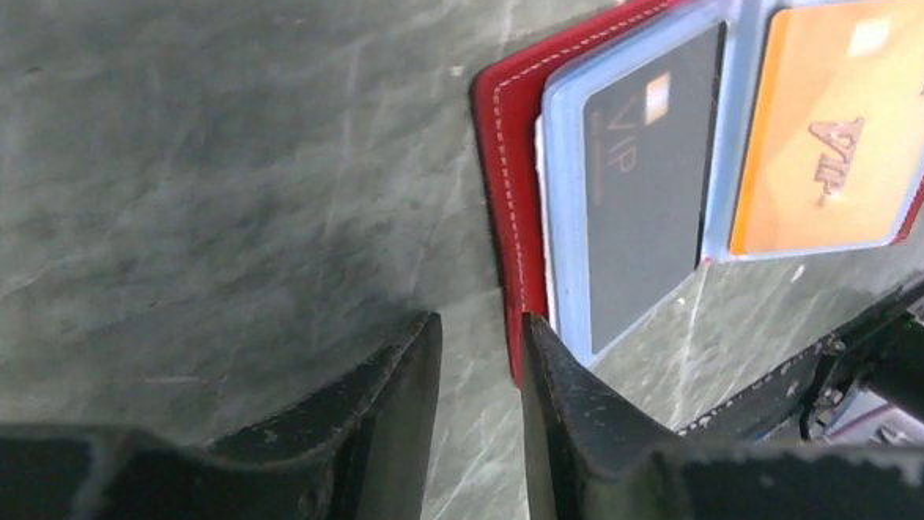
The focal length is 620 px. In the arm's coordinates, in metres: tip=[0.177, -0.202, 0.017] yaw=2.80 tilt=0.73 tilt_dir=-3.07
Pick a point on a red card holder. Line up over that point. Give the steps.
Red card holder: pixel (509, 89)
Where the gripper would land: (474, 300)
Gap right in the picture ≈ 0.006 m
Gap up in the picture ≈ 0.056 m
Picture right, in the arm's axes = (cos(yaw), sin(yaw)) = (cos(2.80), sin(2.80)) = (-0.942, 0.335)
Picture up, in the arm's axes = (-sin(yaw), cos(yaw)) = (-0.335, -0.942)
Move = gap right · picture right + gap up · picture up = 0.006 · (-0.942, 0.335) + 0.056 · (-0.335, -0.942) = (-0.024, -0.051) m
Goal = tip + move = (0.177, -0.202) + (-0.024, -0.051) = (0.153, -0.253) m
Length of the move = √((-0.024)² + (-0.051)²) = 0.056 m
Lined up before moving (within 0.02 m)? 0.056 ≥ 0.02, so no
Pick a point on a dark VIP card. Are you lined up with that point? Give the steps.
Dark VIP card: pixel (649, 123)
Where the gripper would land: (474, 300)
Gap right in the picture ≈ 0.045 m
Gap up in the picture ≈ 0.040 m
Picture right, in the arm's axes = (cos(yaw), sin(yaw)) = (cos(2.80), sin(2.80)) = (-0.942, 0.335)
Picture up, in the arm's axes = (-sin(yaw), cos(yaw)) = (-0.335, -0.942)
Move = gap right · picture right + gap up · picture up = 0.045 · (-0.942, 0.335) + 0.040 · (-0.335, -0.942) = (-0.056, -0.023) m
Goal = tip + move = (0.177, -0.202) + (-0.056, -0.023) = (0.121, -0.225) m
Length of the move = √((-0.056)² + (-0.023)²) = 0.061 m
Lined up (within 0.02 m)? 0.061 ≥ 0.02, so no
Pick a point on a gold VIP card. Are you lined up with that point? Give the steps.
Gold VIP card: pixel (858, 76)
Where the gripper would land: (474, 300)
Gap right in the picture ≈ 0.108 m
Gap up in the picture ≈ 0.044 m
Picture right, in the arm's axes = (cos(yaw), sin(yaw)) = (cos(2.80), sin(2.80)) = (-0.942, 0.335)
Picture up, in the arm's axes = (-sin(yaw), cos(yaw)) = (-0.335, -0.942)
Move = gap right · picture right + gap up · picture up = 0.108 · (-0.942, 0.335) + 0.044 · (-0.335, -0.942) = (-0.116, -0.005) m
Goal = tip + move = (0.177, -0.202) + (-0.116, -0.005) = (0.061, -0.207) m
Length of the move = √((-0.116)² + (-0.005)²) = 0.116 m
Lined up (within 0.02 m)? 0.116 ≥ 0.02, so no
